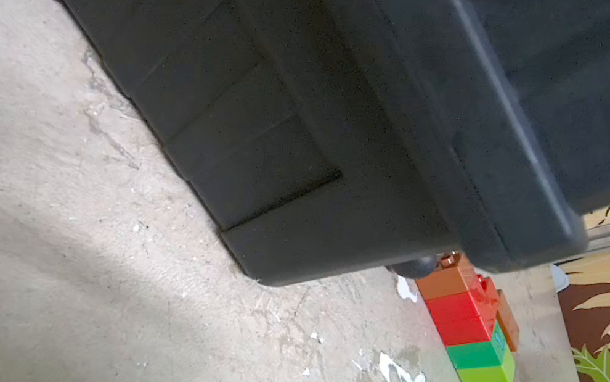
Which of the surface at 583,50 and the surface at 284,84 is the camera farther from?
surface at 284,84
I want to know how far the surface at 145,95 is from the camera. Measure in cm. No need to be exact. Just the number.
16
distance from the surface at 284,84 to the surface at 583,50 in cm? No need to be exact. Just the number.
7
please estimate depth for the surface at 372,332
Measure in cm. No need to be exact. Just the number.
27
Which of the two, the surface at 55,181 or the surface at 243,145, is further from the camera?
surface at 243,145
